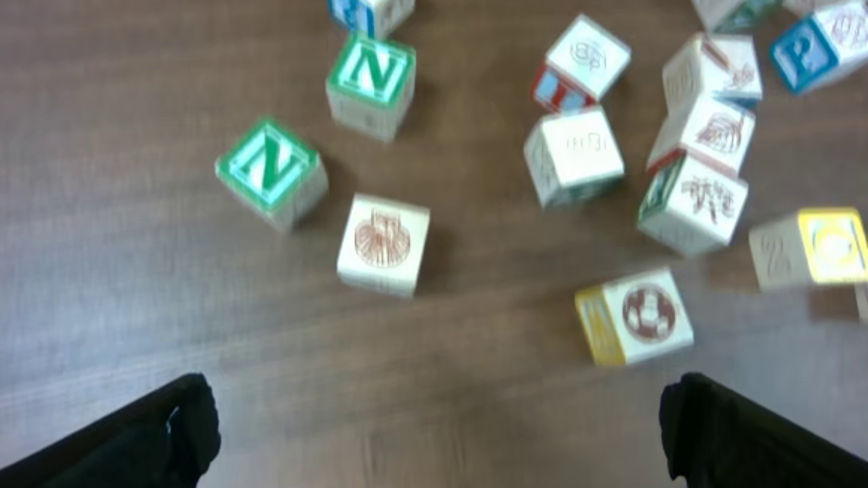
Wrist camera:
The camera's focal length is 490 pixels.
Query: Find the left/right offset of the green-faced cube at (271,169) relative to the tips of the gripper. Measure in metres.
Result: left: 0.066
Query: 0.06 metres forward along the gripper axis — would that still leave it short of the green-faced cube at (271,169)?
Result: Yes
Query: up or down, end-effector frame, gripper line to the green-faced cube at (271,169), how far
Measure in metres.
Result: up: 0.011
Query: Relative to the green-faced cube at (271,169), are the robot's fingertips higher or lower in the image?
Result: Lower
